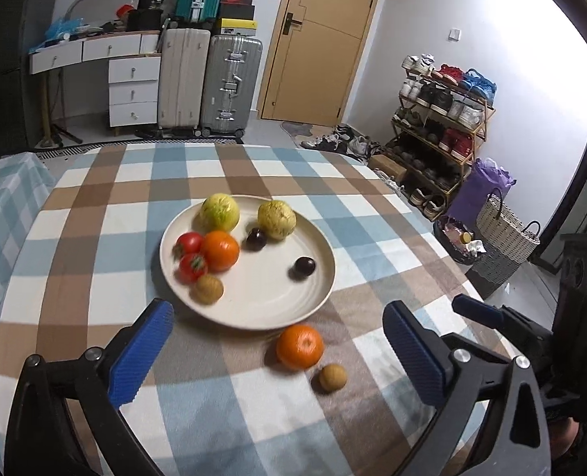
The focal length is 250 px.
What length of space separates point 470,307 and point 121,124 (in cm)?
186.4

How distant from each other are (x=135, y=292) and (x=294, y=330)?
0.536ft

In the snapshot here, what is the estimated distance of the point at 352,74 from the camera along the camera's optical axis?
2.109 meters

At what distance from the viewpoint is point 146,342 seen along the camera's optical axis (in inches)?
3.14

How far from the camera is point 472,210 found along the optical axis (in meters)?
1.130

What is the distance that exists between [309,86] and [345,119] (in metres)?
0.573

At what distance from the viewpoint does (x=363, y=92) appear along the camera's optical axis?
7.127 feet

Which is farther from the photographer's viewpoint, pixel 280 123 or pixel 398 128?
pixel 280 123

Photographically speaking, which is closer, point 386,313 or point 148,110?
point 386,313

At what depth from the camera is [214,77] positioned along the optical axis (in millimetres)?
1301

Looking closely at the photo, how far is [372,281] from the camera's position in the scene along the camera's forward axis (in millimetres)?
319

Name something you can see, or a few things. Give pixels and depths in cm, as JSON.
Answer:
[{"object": "small brown fruit", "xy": [209, 289], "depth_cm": 21.8}, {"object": "checked tablecloth", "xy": [80, 266], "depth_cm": 20.9}, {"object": "yellow-green fruit", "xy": [220, 212], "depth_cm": 27.5}, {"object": "cream plate", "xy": [317, 290], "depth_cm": 27.1}]

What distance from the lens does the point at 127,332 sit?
0.076 m

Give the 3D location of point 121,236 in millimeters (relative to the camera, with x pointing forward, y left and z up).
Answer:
(261, 212, 0)

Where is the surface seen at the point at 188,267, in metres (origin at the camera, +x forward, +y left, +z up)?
(0.225, 0.099, -0.029)

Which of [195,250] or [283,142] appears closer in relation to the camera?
[195,250]

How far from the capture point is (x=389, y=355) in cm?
24.0

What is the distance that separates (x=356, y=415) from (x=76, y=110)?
7.920 ft
